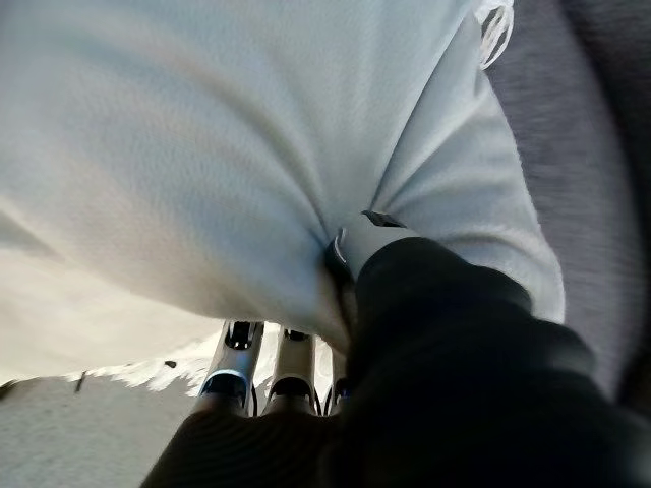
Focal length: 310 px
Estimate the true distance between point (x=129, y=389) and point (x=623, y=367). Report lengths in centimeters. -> 52.8cm
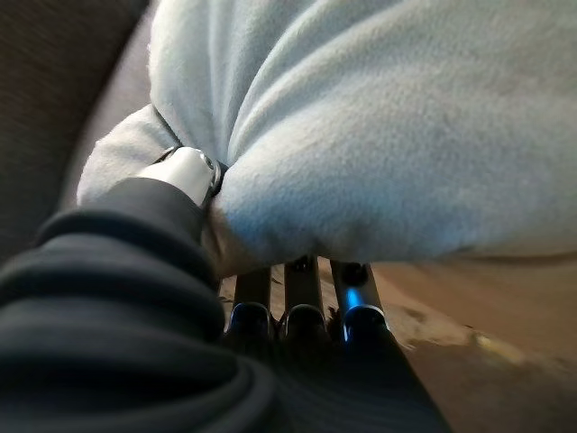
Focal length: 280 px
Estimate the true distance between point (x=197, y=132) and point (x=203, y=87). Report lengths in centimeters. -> 1.6cm
